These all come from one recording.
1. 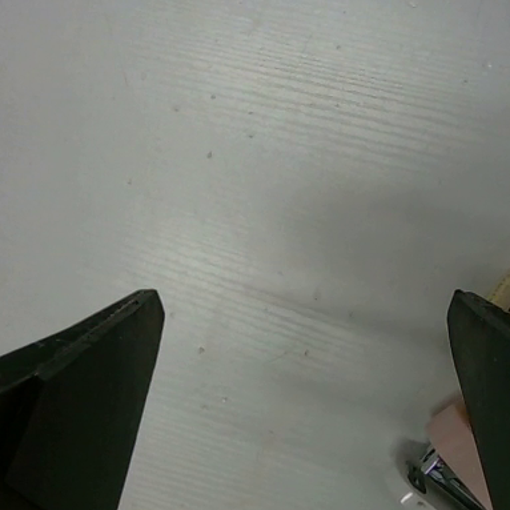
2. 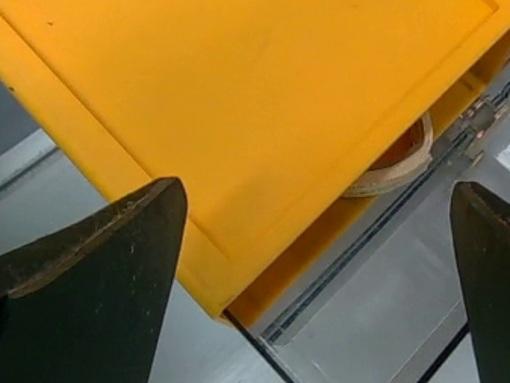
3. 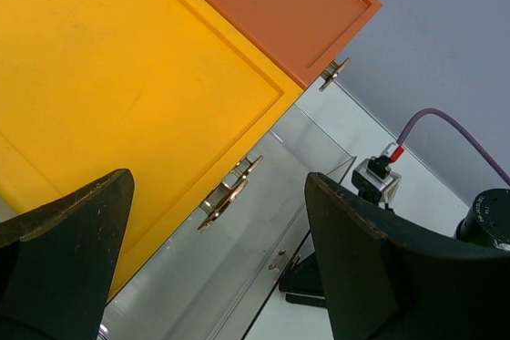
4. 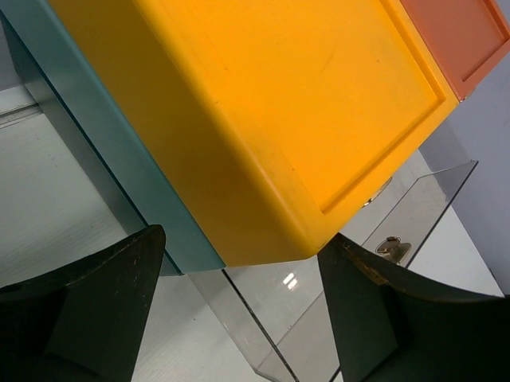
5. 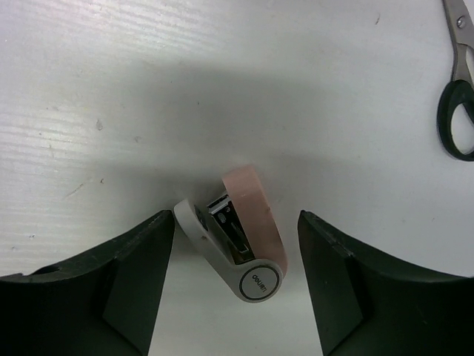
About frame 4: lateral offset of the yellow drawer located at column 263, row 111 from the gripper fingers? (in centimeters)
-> right 1.0 cm
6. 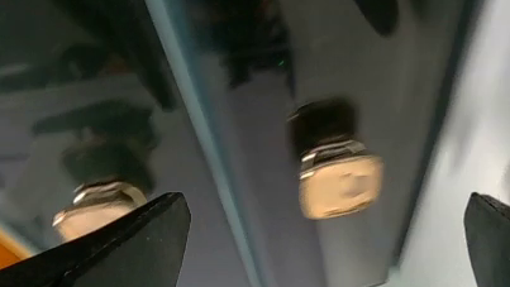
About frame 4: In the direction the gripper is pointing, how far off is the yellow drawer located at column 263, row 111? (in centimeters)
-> 1.9 cm
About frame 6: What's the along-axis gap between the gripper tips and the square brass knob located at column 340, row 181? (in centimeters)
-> 1.8 cm
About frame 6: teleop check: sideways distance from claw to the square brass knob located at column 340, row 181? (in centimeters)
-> right 0.5 cm
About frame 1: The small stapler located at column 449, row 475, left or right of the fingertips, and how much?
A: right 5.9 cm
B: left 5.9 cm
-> A: right 5.9 cm
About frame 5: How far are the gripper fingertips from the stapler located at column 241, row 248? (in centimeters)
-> 1.7 cm
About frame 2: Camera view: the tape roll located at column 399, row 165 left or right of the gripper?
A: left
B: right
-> B: right
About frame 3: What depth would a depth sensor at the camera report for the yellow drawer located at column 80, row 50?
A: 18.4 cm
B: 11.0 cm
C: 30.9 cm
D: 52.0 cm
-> A: 18.4 cm
